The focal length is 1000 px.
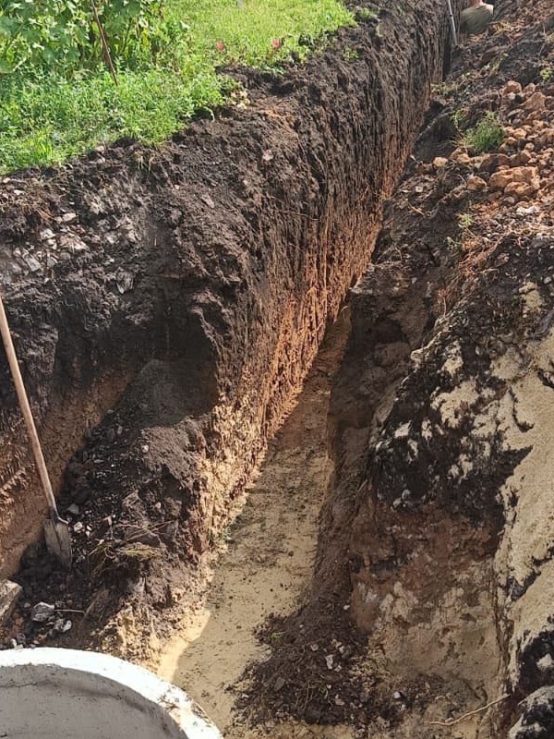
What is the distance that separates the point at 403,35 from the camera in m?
10.9

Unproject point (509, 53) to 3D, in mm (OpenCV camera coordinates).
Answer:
(2536, -3457, 10580)

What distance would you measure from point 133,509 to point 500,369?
2.37m

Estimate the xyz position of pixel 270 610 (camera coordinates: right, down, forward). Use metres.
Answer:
(-0.03, 1.47, 6.21)

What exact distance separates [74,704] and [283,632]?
1.79 metres

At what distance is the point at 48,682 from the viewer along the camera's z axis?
4344mm

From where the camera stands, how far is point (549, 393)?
492cm

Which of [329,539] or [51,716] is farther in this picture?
[329,539]

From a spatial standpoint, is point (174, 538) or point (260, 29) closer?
point (174, 538)

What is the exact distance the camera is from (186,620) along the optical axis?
6.10 meters

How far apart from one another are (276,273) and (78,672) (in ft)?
12.7

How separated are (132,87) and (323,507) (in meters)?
3.32

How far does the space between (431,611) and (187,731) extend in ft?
5.56

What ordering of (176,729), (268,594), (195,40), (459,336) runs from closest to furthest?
(176,729) → (459,336) → (268,594) → (195,40)

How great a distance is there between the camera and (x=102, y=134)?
6693 mm

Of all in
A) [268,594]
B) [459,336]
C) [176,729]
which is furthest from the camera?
[268,594]

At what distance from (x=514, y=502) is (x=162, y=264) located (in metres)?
2.87

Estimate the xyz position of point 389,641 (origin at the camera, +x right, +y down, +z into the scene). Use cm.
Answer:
(59, 142, 525)

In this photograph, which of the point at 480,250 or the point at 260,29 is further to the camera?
the point at 260,29

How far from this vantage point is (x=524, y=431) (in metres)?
4.93

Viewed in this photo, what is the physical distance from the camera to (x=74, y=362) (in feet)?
20.1

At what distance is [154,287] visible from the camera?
21.4ft

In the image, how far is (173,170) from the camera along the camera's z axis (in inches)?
266
